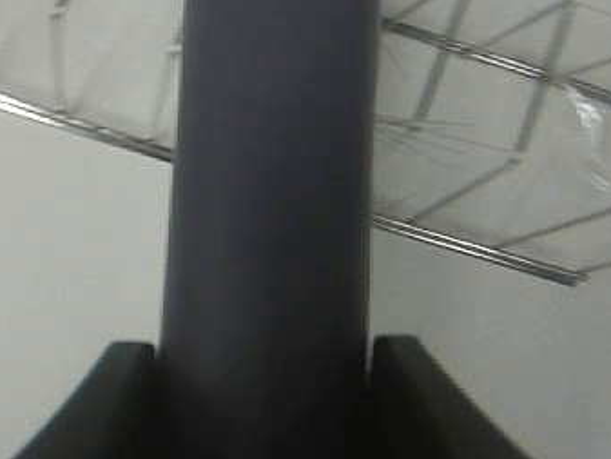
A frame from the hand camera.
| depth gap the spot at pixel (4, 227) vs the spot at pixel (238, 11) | 9.0 inches |
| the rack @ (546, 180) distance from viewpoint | 15.3 inches |
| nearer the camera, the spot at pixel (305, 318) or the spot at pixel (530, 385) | the spot at pixel (305, 318) |
